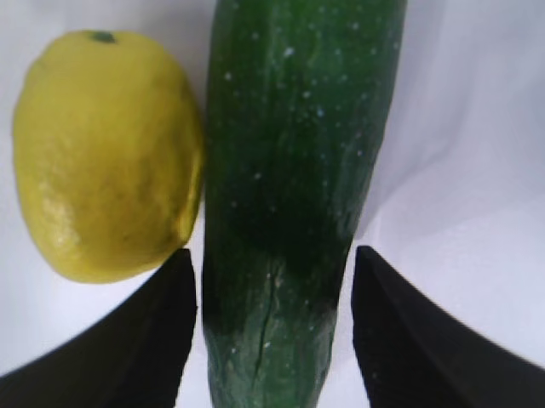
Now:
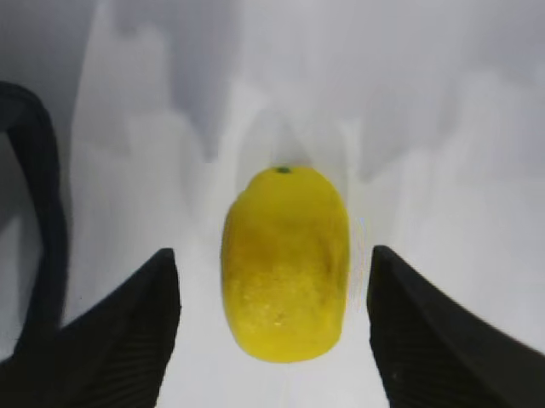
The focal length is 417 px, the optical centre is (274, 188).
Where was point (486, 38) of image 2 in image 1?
out of view
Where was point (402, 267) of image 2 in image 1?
on the gripper
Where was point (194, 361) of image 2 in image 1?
[43, 280]
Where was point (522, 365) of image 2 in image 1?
on the gripper
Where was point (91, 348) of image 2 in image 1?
on the gripper
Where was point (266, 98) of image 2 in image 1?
out of view
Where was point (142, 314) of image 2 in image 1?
on the gripper
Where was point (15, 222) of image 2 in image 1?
out of view
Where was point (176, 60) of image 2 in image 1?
out of view
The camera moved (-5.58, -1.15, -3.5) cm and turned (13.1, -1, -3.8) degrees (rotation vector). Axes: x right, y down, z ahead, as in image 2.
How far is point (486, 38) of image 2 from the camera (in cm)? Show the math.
Same point in image 1: out of view, so can't triangulate
Depth by eye ≈ 14.9 cm
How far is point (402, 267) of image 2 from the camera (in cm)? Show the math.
Same point in image 1: it moves with the camera, so can't triangulate
Depth by eye ≈ 10.3 cm
